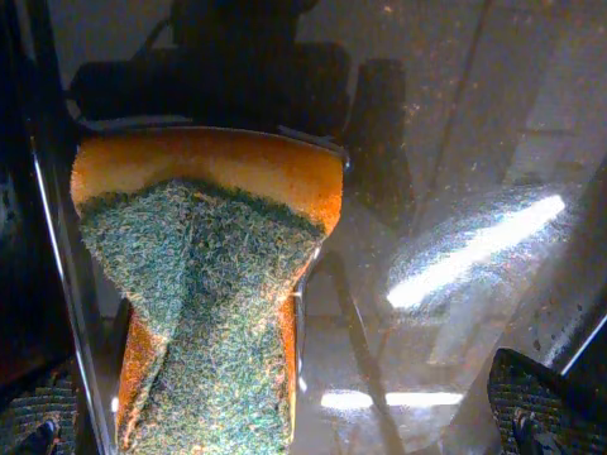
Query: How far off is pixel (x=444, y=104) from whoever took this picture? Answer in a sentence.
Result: The range from the camera to pixel (x=444, y=104) is 9.8 cm.
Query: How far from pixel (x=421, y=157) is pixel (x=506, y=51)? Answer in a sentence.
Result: The actual distance between pixel (x=506, y=51) and pixel (x=421, y=157) is close to 2.9 cm.
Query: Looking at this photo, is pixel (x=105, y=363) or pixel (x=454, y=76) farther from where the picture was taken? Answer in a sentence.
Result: Out of pixel (x=105, y=363) and pixel (x=454, y=76), the one further from the camera is pixel (x=105, y=363).
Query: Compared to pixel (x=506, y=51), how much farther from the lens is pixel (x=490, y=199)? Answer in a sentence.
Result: Along the optical axis, pixel (x=490, y=199) is offset behind pixel (x=506, y=51) by 2.2 cm.
